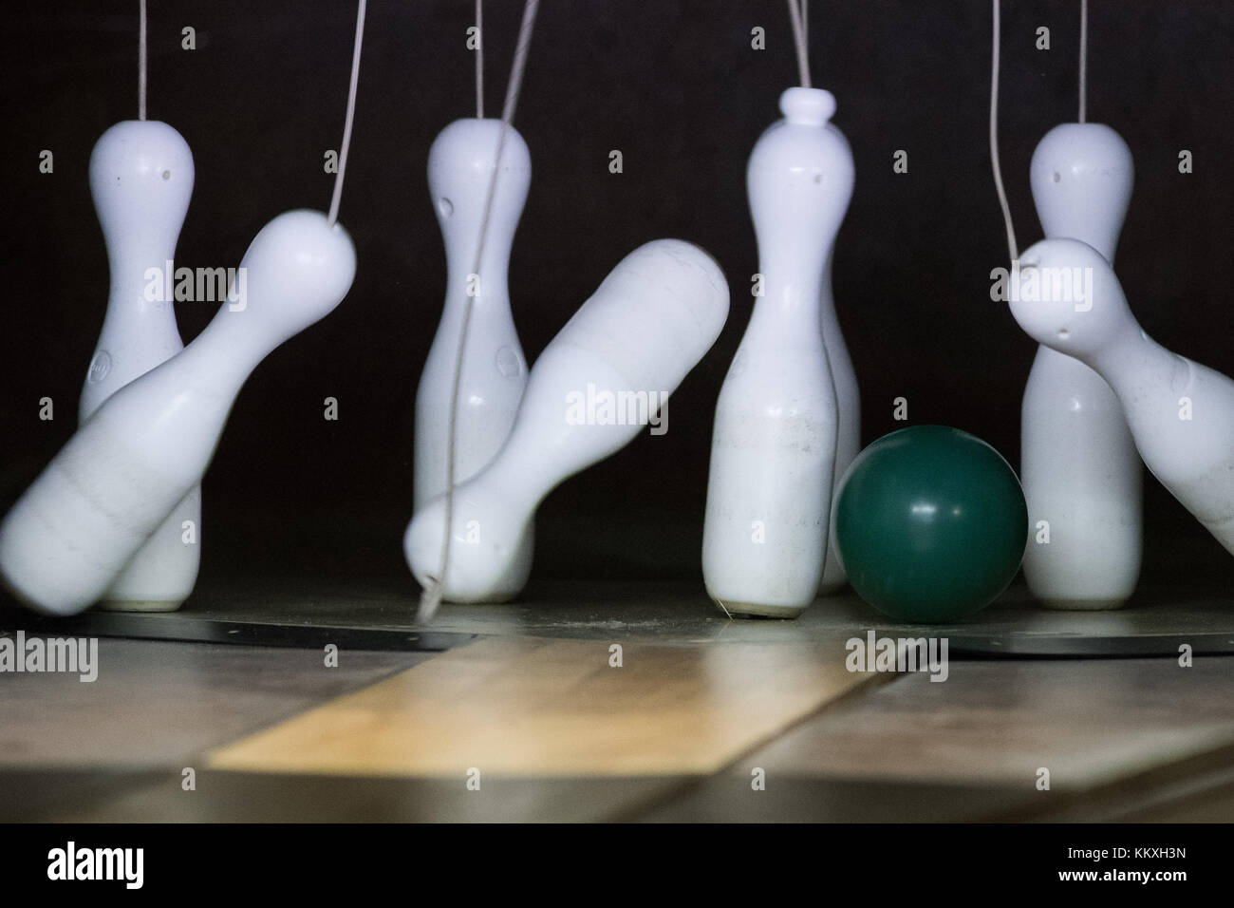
The green bowling ball is approximately 0.16 m in width.
At full length, the white bowling pin near (x=780, y=377) measures close to 0.44 m.
From the image, the width of the white bowling pin near (x=780, y=377) is estimated at 0.09 m.
Looking through the camera, the green bowling ball is about 2.06 m away.
The white bowling pin near (x=780, y=377) is at a depth of 2.12 m.
